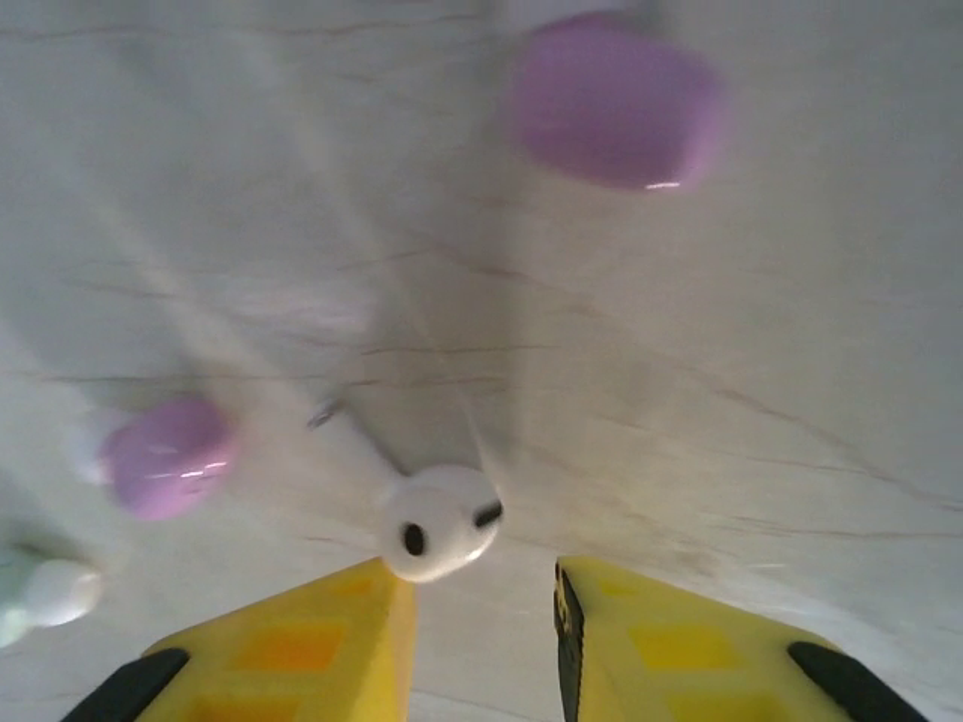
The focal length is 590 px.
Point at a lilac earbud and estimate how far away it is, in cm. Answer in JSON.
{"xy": [166, 455], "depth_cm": 8.7}
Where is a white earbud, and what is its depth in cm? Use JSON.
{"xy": [438, 522], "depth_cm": 8.6}
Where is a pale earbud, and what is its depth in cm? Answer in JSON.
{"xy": [53, 591], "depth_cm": 11.2}
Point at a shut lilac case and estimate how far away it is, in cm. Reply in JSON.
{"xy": [611, 98], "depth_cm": 5.3}
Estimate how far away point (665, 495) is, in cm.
9.0
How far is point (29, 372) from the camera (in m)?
0.097
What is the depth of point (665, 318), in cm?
7.7
